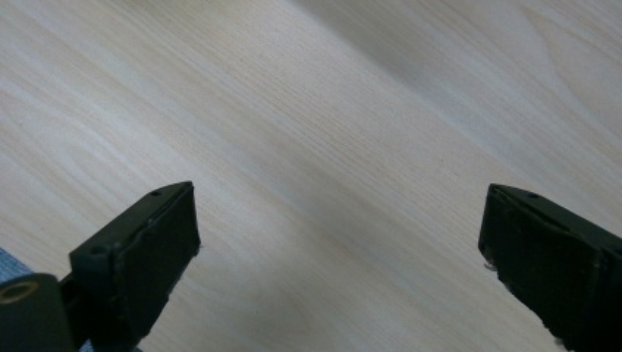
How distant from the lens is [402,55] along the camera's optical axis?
16.2 centimetres

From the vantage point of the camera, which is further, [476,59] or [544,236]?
[476,59]

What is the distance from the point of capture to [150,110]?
0.545 feet

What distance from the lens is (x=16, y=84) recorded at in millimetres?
167

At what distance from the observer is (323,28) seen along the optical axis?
16.3 centimetres

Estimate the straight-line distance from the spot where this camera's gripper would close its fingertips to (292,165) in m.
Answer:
0.057

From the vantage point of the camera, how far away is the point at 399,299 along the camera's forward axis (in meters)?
0.166

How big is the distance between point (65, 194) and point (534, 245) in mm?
205

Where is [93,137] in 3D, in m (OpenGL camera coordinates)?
(-0.115, 0.020, -0.167)

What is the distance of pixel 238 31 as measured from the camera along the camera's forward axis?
0.164 m

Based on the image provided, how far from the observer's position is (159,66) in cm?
16.5

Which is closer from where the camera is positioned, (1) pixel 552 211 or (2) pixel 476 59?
(1) pixel 552 211

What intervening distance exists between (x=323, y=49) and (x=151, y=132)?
0.099 metres

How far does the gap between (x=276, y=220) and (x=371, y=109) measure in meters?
0.076

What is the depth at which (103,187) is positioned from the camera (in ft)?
0.549

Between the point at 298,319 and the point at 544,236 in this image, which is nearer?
the point at 544,236

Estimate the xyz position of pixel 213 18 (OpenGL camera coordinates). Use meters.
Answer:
(-0.050, 0.081, -0.164)

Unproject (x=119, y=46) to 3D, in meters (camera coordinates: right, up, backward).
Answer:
(-0.100, 0.068, -0.166)

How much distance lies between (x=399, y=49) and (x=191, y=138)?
117mm

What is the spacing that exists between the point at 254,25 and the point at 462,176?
13.3 cm

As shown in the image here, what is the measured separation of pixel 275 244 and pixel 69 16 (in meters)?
0.161

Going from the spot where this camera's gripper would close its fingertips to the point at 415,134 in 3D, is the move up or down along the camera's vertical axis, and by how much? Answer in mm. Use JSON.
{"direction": "up", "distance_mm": 28}

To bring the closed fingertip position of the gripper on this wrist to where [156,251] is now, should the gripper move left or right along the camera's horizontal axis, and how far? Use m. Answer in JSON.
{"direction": "left", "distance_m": 0.044}

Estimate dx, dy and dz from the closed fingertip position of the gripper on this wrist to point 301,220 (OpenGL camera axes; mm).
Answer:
(-13, -17, -53)

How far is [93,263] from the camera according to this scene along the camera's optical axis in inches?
2.28
